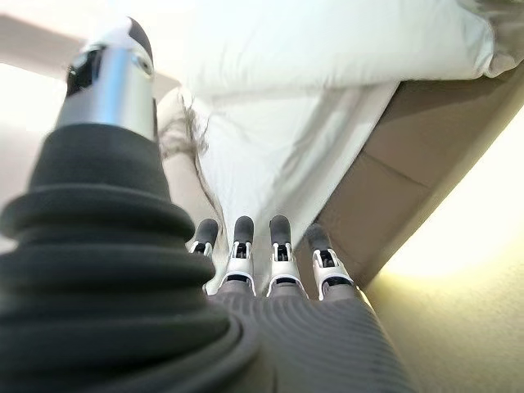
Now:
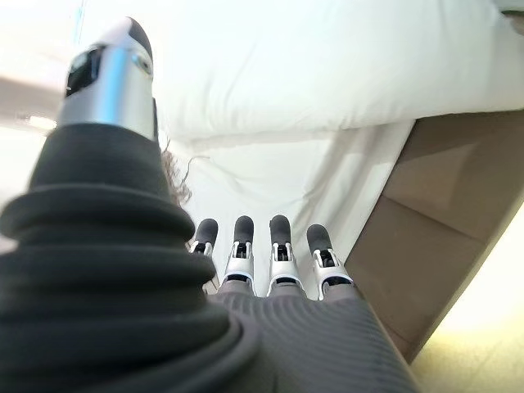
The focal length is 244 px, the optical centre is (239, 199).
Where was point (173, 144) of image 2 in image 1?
[197, 101]
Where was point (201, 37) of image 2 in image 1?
out of view
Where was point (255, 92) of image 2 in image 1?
[262, 52]
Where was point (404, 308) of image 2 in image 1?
[365, 242]
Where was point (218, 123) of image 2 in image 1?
[232, 80]
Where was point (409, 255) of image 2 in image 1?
[375, 201]
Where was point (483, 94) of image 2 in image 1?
[434, 61]
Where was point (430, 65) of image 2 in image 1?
[391, 35]
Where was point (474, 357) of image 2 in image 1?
[424, 294]
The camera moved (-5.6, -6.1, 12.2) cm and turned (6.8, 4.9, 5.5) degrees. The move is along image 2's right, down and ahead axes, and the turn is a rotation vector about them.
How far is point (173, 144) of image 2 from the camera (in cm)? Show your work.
Same point in image 1: (197, 101)
Lens distortion: small
Without the rotation = (197, 101) rotated by (-6.8, -4.9, -5.5) degrees = (169, 137)
Parallax in y = 137 - 144 = -7 px, too small to triangulate
Depth ≈ 109.7 cm
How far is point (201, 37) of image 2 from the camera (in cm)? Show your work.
Same point in image 1: out of view, so can't triangulate
Depth ≈ 57.1 cm
